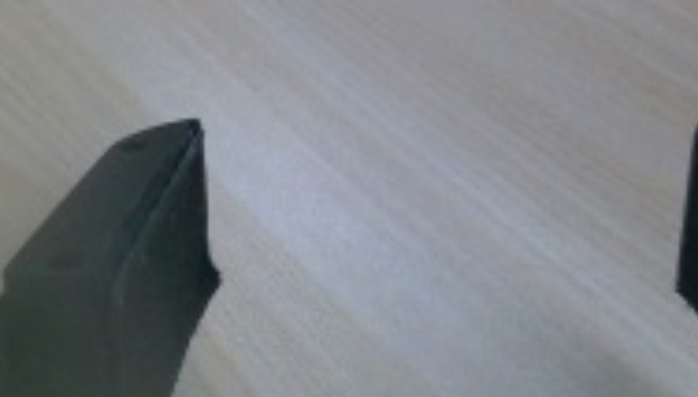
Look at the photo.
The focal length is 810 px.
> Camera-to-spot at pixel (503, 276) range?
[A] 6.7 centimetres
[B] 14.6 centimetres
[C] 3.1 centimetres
[B] 14.6 centimetres
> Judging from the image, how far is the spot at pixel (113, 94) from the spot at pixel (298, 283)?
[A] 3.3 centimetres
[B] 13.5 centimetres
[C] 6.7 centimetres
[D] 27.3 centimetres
[C] 6.7 centimetres
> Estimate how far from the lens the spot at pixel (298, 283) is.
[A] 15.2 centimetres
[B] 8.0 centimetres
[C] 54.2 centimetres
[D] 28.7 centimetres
[A] 15.2 centimetres
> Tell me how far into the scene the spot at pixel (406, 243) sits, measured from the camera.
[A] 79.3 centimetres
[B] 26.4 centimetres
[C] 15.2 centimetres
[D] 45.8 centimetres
[C] 15.2 centimetres
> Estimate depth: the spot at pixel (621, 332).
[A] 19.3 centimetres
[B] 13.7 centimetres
[B] 13.7 centimetres
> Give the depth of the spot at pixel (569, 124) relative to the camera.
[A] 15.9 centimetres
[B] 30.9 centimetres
[A] 15.9 centimetres
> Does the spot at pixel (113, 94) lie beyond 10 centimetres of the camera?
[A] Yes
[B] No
[A] Yes
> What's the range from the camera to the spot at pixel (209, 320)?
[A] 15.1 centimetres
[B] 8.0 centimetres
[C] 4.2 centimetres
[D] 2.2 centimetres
[A] 15.1 centimetres
